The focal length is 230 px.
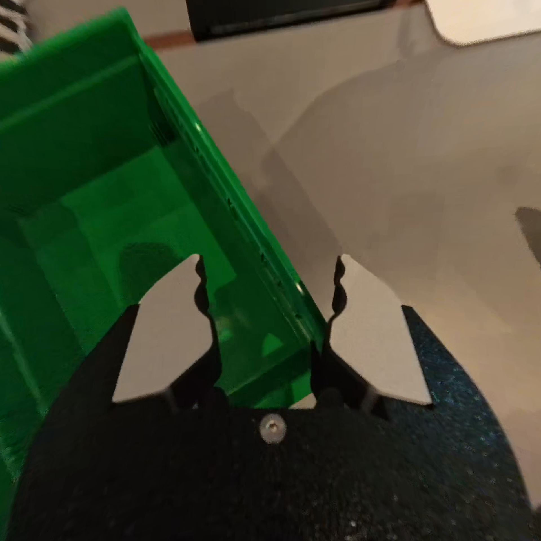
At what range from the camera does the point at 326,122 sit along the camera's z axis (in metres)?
0.253

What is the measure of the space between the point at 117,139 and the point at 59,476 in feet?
0.864

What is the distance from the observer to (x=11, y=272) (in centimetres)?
20.2

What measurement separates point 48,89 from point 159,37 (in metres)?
0.181

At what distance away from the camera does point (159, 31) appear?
10.55 inches

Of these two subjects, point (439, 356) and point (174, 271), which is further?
point (174, 271)

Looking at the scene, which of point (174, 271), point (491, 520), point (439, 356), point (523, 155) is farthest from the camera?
point (523, 155)

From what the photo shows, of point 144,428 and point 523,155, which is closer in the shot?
point 144,428

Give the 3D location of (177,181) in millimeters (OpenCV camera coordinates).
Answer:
(-99, -95, 243)

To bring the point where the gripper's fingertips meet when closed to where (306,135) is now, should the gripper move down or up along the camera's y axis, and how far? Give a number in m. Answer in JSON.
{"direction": "up", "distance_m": 0.140}

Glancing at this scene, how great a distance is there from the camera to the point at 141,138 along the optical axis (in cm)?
23.1

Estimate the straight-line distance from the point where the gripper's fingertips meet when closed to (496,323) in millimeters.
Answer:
247

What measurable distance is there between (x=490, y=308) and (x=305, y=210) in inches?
8.29

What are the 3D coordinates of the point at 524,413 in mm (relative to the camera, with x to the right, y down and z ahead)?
(240, 135, 215)

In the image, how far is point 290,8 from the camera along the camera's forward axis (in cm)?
27.1

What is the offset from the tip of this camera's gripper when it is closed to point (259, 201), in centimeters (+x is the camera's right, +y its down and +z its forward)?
(-1.2, -6.4, 9.8)

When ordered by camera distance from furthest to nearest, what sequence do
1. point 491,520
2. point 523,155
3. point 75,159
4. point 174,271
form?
point 523,155
point 75,159
point 174,271
point 491,520

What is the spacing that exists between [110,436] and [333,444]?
5.0cm

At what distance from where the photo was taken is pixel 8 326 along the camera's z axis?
178 mm

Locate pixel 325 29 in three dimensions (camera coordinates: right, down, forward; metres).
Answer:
(0.066, -0.285, 0.269)

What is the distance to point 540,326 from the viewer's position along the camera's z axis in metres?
0.225

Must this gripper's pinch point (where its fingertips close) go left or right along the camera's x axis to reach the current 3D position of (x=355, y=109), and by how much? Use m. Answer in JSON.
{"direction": "right", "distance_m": 0.095}

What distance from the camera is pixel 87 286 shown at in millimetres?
227

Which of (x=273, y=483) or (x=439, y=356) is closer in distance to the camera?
(x=273, y=483)

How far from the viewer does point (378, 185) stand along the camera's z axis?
24.4 centimetres

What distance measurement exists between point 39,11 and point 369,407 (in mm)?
505

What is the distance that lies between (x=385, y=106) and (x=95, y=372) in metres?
0.338
